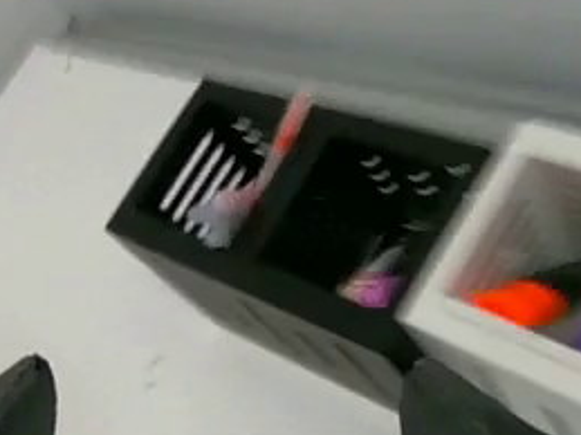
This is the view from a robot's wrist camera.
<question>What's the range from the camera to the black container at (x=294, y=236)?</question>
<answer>About 43.8 cm.</answer>
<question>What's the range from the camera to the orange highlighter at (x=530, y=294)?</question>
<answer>About 38.0 cm.</answer>
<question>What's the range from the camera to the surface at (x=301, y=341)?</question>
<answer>About 45.0 cm.</answer>
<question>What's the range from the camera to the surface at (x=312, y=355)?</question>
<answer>About 47.0 cm.</answer>
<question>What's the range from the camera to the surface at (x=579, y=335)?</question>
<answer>About 37.7 cm.</answer>
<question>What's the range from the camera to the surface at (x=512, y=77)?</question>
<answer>About 62.0 cm.</answer>
